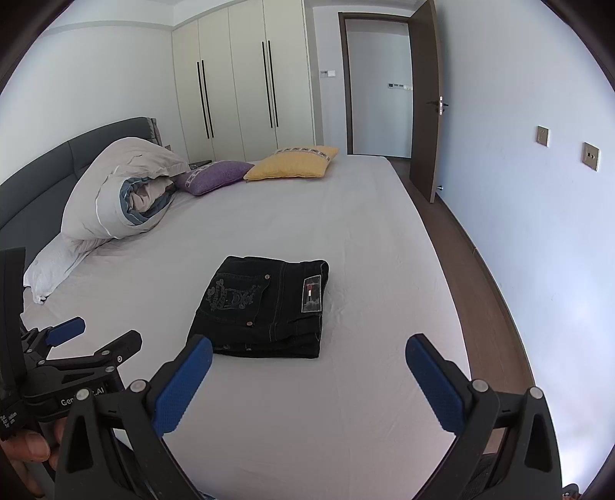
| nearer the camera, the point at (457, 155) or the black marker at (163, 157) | can't see any black marker |
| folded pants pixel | (265, 308) |
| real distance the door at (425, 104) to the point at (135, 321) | 2712 mm |
